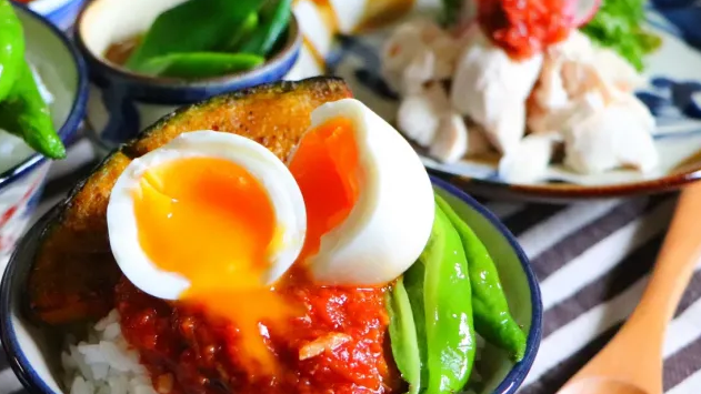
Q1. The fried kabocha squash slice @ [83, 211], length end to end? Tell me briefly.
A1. I'd guess 9 cm.

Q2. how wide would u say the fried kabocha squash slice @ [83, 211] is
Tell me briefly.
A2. About 3 cm.

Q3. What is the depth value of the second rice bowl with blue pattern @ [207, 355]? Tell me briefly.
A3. The second rice bowl with blue pattern @ [207, 355] sits about 36 cm away.

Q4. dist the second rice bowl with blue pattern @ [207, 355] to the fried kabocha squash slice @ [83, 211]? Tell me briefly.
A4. It's about 5 cm.

